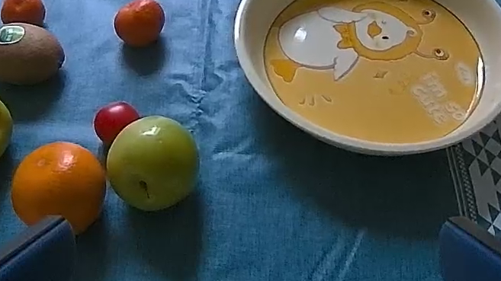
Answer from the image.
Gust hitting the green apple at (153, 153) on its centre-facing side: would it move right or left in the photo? Left.
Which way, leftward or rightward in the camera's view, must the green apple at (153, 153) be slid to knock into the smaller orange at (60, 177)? Leftward.
